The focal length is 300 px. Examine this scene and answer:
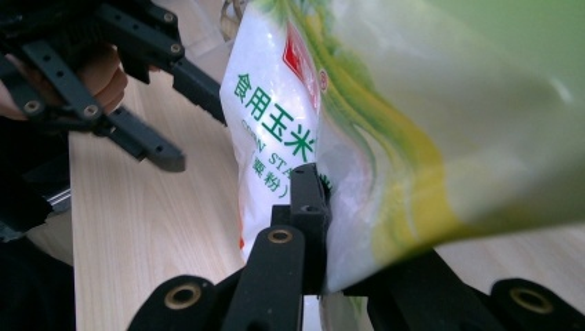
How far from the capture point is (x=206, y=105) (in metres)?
0.179

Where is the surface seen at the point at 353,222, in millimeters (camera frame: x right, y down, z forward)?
(15, 14, 74)

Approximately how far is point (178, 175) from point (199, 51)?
0.624 ft

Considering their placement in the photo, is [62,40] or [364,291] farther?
[62,40]

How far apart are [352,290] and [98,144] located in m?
0.331

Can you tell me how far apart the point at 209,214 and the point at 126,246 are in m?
0.069

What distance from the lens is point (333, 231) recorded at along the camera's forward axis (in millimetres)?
79

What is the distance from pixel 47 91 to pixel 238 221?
136mm

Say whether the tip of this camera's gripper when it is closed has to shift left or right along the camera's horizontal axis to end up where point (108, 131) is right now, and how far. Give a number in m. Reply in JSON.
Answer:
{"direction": "left", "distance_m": 0.101}

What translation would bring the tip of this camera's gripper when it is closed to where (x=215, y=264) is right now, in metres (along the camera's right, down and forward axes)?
(-0.062, 0.062, 0.095)

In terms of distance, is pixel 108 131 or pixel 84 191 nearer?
pixel 108 131

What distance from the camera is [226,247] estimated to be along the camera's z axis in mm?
214

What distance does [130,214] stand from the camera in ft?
0.822

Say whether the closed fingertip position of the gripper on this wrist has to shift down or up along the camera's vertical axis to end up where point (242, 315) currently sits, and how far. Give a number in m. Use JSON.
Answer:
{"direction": "down", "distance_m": 0.018}

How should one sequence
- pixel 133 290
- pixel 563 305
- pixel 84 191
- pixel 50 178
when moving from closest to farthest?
pixel 563 305
pixel 133 290
pixel 84 191
pixel 50 178

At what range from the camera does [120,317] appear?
0.655 ft

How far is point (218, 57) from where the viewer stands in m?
0.282

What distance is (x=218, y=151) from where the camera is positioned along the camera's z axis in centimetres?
27.1

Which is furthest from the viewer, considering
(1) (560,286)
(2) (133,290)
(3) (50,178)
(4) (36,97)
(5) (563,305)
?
(3) (50,178)

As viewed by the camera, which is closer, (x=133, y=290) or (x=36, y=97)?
(x=36, y=97)

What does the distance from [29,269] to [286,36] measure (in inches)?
14.07

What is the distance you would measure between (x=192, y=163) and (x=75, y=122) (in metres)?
0.132

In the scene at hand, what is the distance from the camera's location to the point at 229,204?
0.235 m

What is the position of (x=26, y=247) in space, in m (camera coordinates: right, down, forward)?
(-0.303, 0.094, 0.340)

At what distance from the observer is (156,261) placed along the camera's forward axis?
0.219 metres

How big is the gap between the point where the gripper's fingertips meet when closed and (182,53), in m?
0.120

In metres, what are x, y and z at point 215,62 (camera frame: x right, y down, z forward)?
(-0.073, -0.098, 0.285)
